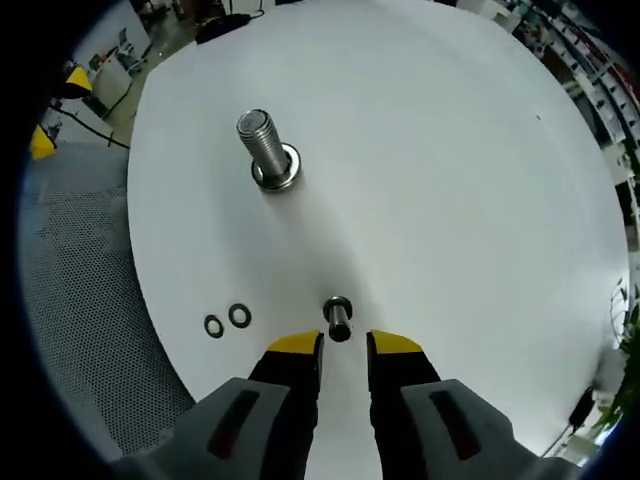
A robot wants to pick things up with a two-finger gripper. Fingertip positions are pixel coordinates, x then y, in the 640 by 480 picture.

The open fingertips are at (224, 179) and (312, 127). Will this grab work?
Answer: Yes

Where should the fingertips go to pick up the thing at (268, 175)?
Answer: [[238, 169], [298, 137]]

